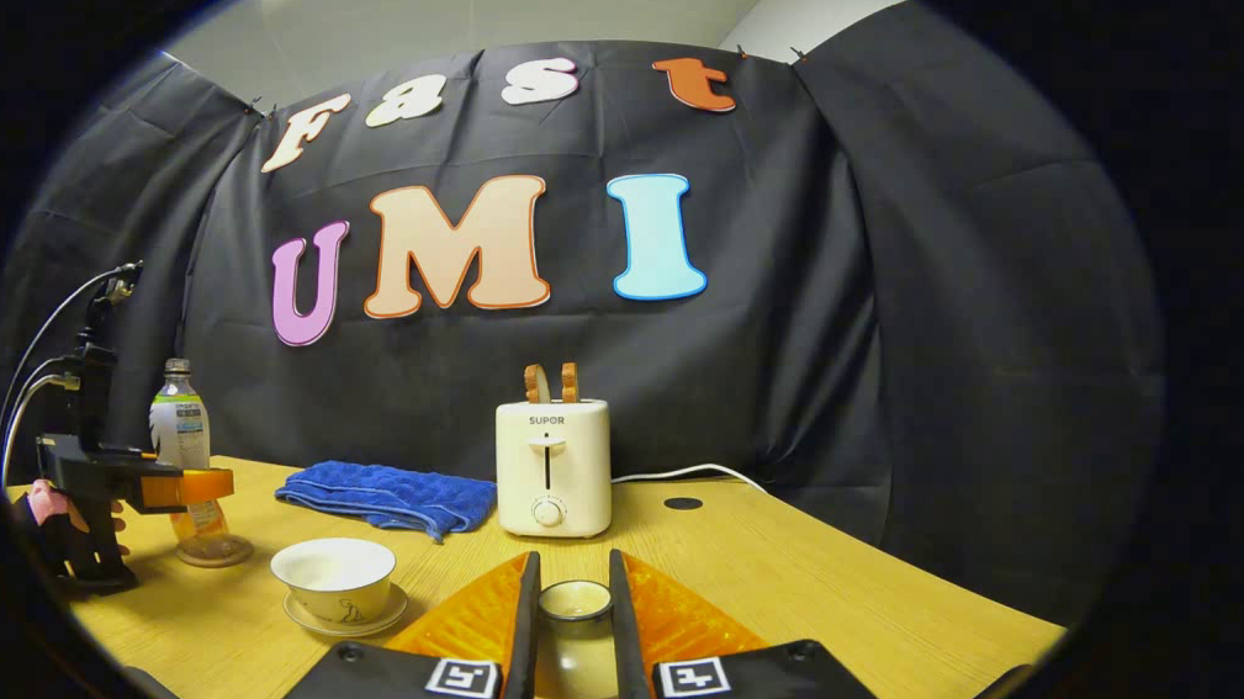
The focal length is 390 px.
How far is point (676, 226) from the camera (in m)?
0.68
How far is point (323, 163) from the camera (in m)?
0.74
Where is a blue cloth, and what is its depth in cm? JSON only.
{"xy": [387, 496], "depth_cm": 46.0}
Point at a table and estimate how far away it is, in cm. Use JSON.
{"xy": [837, 598], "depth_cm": 21.3}
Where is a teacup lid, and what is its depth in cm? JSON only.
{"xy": [573, 641], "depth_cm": 10.1}
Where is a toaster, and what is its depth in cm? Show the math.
Location: (554, 469)
Opposite edges: (495, 454), (610, 450)
Size in the image = √((610 − 495)² + (454 − 450)²) = 115 px
Real size ≈ 12.8 cm
Distance from the camera = focal length × real size ÷ size in the image = 390 × 12.8 ÷ 115 = 43.4 cm
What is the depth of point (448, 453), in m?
0.74
